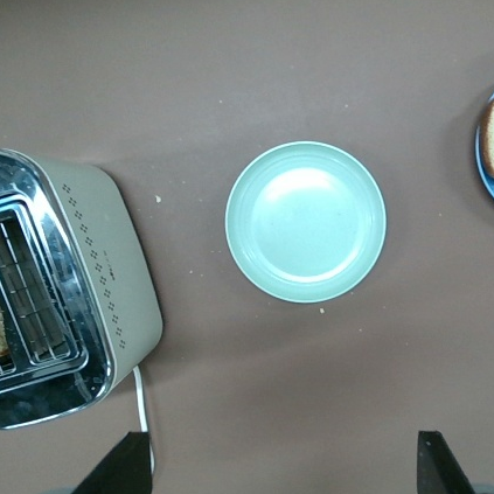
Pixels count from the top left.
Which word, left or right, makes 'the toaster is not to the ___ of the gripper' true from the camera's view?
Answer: right
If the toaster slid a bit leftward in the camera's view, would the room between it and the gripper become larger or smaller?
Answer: larger
